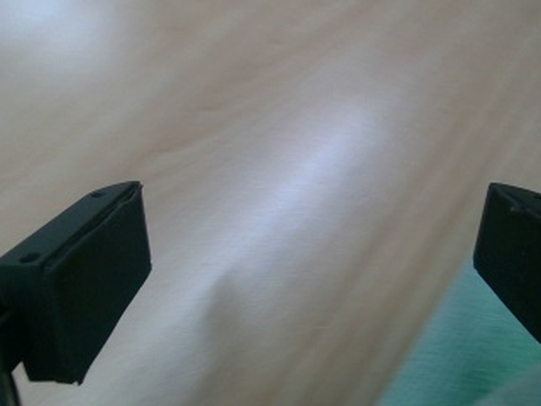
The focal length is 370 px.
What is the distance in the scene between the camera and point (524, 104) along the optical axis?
174mm

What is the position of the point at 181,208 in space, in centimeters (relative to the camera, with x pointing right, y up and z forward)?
(-3.8, -0.3, 16.1)

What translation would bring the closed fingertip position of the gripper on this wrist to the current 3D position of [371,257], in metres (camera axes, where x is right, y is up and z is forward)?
(0.026, -0.021, 0.039)

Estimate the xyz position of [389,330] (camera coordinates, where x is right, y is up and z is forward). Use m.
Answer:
(0.046, -0.050, 0.140)

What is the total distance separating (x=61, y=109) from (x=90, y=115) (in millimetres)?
15

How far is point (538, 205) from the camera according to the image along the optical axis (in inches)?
3.05

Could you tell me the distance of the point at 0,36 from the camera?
19.8 centimetres

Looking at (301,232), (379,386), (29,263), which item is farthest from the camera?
(301,232)

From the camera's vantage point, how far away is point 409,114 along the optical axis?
174 mm

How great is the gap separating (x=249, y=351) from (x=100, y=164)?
0.345 ft

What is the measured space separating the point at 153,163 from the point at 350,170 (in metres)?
0.09

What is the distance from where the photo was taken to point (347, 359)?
0.14 m

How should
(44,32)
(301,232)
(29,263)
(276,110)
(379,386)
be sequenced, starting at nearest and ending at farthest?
(29,263) → (379,386) → (301,232) → (276,110) → (44,32)

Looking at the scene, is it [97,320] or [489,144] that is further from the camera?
[489,144]

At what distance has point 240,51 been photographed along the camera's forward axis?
190 mm

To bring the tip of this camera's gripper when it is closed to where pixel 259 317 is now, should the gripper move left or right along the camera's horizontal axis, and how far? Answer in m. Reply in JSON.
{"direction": "left", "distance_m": 0.020}

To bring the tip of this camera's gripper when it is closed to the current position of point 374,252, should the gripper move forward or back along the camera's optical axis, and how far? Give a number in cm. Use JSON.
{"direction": "forward", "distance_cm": 4.0}

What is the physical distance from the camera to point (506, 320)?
140 millimetres

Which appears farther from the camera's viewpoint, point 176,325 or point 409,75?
point 409,75

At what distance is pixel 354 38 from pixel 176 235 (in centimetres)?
13.6

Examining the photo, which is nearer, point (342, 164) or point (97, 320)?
point (97, 320)

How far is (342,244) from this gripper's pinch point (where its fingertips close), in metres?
0.05

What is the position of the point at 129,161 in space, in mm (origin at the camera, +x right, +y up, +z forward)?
(-64, 19, 170)

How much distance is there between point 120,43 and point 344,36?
0.12m

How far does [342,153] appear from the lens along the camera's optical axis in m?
0.17

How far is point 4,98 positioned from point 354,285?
0.19 metres

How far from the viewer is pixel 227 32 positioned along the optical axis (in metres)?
0.20
